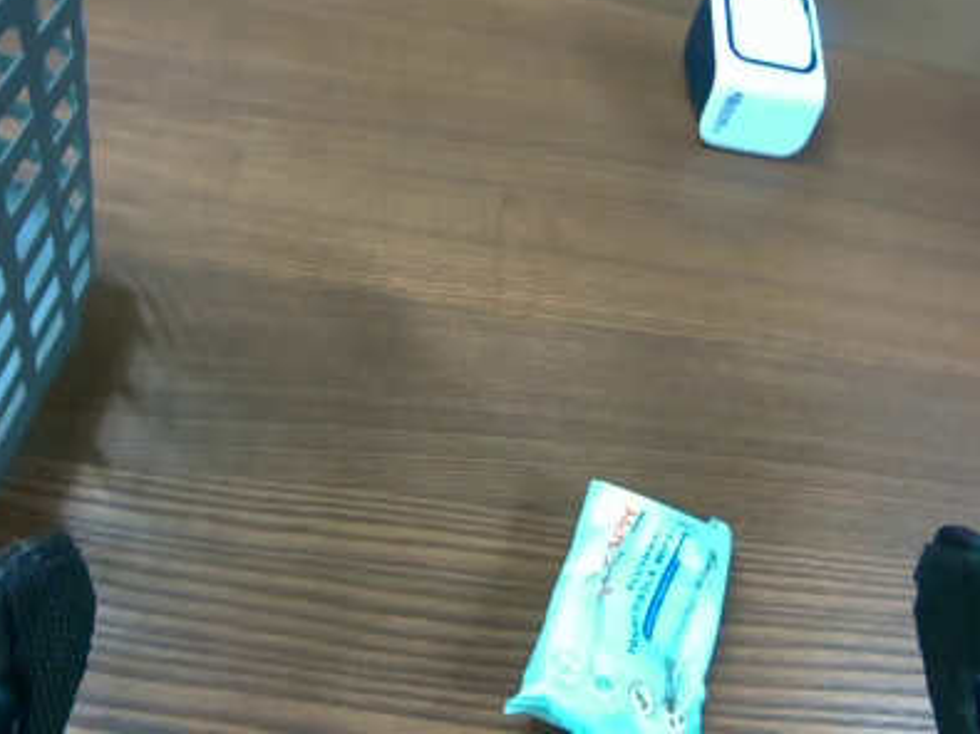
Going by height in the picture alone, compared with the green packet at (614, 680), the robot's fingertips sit higher.
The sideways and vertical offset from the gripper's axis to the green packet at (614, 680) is 4.0 centimetres right and 19.6 centimetres down.
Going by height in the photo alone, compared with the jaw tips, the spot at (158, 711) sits lower.
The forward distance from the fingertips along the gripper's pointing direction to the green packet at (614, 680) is 13.9 centimetres.
